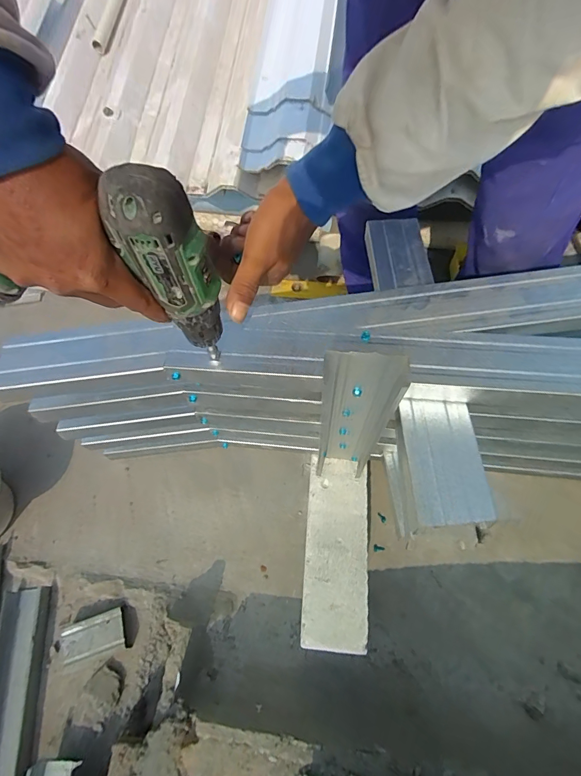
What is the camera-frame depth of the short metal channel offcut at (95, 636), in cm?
76.8
